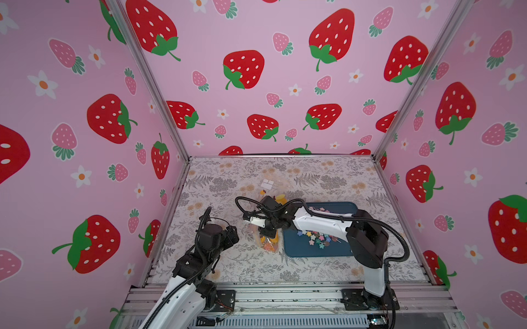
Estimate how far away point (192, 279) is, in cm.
51.6
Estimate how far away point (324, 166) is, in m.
1.204
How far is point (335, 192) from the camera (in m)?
1.079
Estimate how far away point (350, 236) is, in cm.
48.3
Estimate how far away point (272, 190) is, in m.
1.087
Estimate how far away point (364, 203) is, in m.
1.037
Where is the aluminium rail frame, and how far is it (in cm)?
(252, 299), 77.2 cm
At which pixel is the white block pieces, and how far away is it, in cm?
(266, 183), 106.7 cm
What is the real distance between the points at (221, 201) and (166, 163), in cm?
35.9
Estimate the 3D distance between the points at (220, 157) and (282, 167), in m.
0.391
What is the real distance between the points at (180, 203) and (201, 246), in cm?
51.8
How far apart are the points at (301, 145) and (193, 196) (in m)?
0.696
